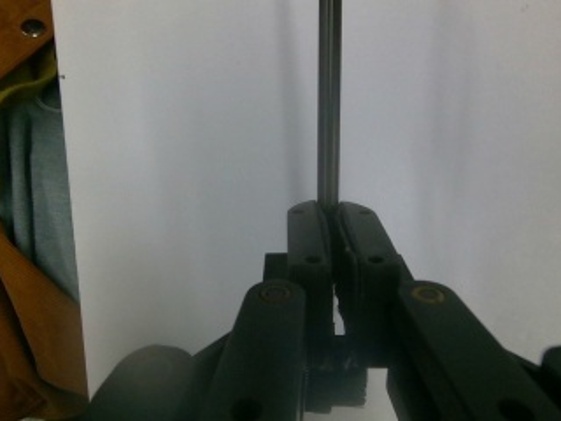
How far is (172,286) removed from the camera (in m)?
0.19

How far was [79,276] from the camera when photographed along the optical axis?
198 mm

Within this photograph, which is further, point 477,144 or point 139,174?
point 139,174

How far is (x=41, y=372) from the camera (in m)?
0.28

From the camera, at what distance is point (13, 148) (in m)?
0.26

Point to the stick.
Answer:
(326,97)

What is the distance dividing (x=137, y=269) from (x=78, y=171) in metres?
0.06

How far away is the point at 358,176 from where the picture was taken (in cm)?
17.4

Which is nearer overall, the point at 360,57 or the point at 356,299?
the point at 356,299

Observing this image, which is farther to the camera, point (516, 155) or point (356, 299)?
point (516, 155)

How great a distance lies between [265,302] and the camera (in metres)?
0.07

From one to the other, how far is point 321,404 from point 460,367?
0.05m

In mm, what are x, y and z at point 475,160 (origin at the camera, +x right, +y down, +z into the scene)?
(87, -22, 165)

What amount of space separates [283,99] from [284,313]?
0.13 m

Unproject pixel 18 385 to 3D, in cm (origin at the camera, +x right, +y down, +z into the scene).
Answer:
(-20.2, 13.5, 29.8)

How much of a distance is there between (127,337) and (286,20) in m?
0.17

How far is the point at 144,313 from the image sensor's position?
0.19 metres

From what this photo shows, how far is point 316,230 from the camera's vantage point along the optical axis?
0.09 meters
